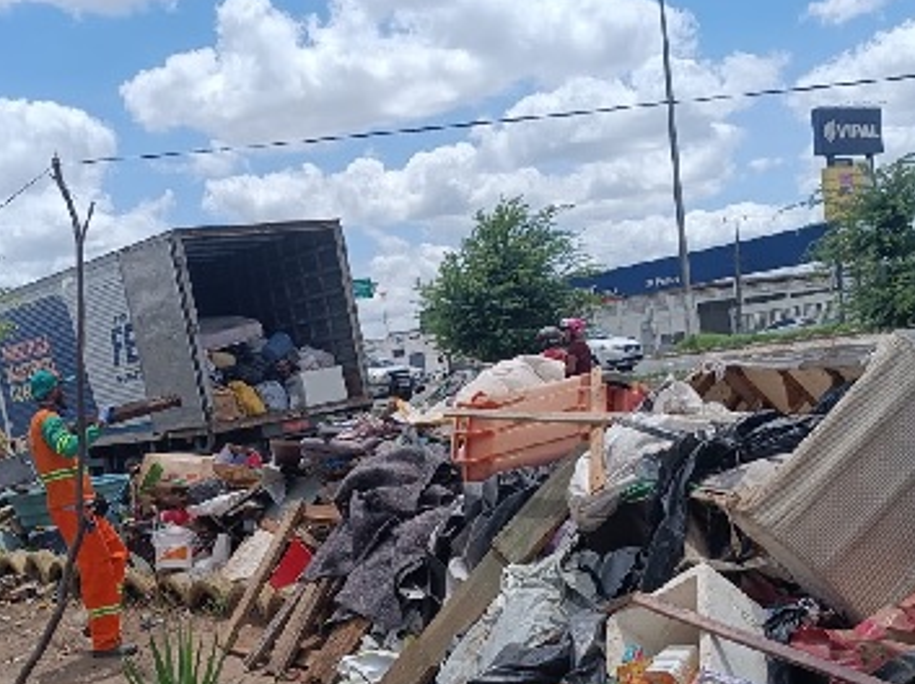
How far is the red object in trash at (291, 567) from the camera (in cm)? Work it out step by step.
Edges: (304, 542), (277, 589)
Real span ≈ 37.3 cm
Span in pixels = √((304 − 277)² + (589 − 542)²) = 54 px
Focal length ≈ 1270 px
Distance from the camera = focal length × real span / span in pixels = 1270 × 37.3 / 54 = 877.2 cm
